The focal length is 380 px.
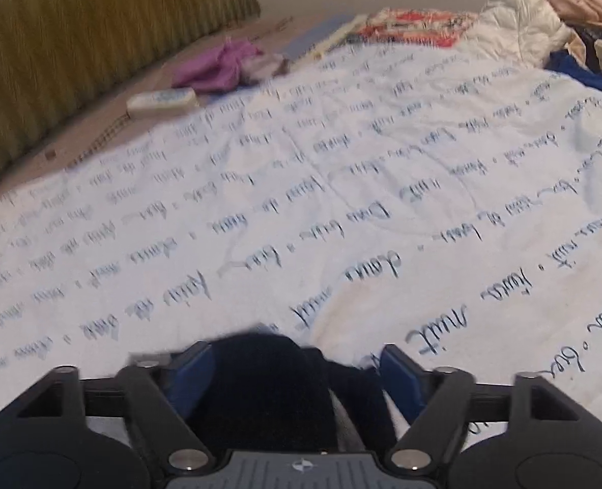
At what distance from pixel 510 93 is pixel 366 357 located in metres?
0.398

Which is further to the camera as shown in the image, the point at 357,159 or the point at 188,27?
the point at 188,27

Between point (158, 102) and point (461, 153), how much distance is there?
2.092ft

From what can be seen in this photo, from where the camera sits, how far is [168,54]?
1226 mm

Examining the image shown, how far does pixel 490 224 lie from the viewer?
0.914 feet

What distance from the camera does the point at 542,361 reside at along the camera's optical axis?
190 millimetres

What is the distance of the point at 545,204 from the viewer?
0.943ft

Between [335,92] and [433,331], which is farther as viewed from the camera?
[335,92]

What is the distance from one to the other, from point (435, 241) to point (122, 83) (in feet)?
3.849

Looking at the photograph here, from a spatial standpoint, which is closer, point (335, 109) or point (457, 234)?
point (457, 234)

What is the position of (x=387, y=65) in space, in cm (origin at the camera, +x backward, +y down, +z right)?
(-53.2, -27.8, 13.3)

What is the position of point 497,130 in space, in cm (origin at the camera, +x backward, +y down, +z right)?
(-38.1, -13.3, 22.5)

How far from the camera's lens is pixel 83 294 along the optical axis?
30.3 cm

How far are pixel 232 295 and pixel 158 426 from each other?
8.20 inches

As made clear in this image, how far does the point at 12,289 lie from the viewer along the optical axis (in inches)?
12.83

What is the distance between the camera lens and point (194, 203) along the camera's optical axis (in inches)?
14.75

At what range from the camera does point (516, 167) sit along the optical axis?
33.2cm

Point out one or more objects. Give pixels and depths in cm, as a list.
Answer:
- green padded headboard (25, 71): 73.5 cm
- purple cloth (217, 67): 78.1 cm
- white remote (162, 103): 72.7 cm
